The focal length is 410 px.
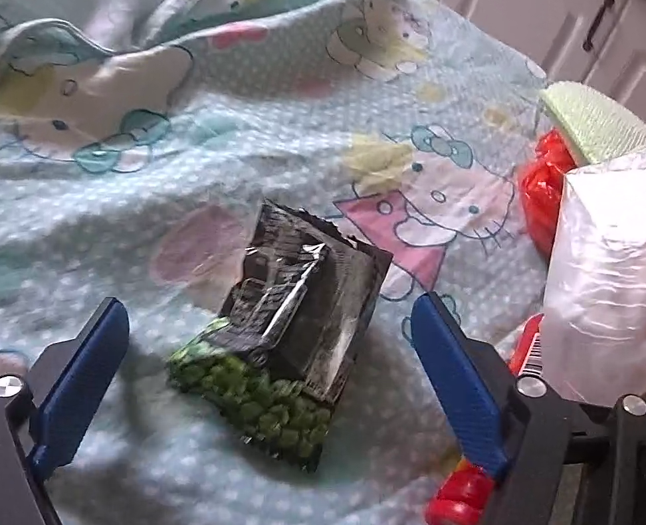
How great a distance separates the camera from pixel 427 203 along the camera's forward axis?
7.43 inches

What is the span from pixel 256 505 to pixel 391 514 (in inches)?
1.63

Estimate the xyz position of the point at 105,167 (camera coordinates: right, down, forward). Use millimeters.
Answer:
(-87, -36, 144)

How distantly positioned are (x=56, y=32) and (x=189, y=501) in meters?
0.210

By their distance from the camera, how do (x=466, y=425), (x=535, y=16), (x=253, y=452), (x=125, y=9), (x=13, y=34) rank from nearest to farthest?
(x=466, y=425) → (x=253, y=452) → (x=13, y=34) → (x=125, y=9) → (x=535, y=16)

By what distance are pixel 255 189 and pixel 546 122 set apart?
0.247 m

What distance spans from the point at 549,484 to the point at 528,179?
169 mm

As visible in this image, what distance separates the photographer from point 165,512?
0.091 metres

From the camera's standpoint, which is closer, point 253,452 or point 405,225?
point 253,452

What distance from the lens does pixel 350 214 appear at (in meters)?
0.168

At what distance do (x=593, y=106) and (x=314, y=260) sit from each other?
14.8 cm

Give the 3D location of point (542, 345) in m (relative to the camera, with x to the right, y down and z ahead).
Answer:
(0.069, 0.028, 0.113)

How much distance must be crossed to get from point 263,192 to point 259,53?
3.79 inches

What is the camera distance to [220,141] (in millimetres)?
164

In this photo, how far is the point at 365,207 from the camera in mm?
174

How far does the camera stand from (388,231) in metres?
0.171

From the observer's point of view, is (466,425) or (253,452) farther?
(253,452)

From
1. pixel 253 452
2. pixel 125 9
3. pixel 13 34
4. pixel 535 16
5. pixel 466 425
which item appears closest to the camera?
pixel 466 425

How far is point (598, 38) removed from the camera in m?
0.569

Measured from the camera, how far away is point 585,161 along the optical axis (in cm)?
14.0

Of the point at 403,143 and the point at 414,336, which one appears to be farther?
the point at 403,143

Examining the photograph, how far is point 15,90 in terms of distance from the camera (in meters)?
0.144

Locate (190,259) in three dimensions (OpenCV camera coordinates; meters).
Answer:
(-0.045, 0.000, 0.136)
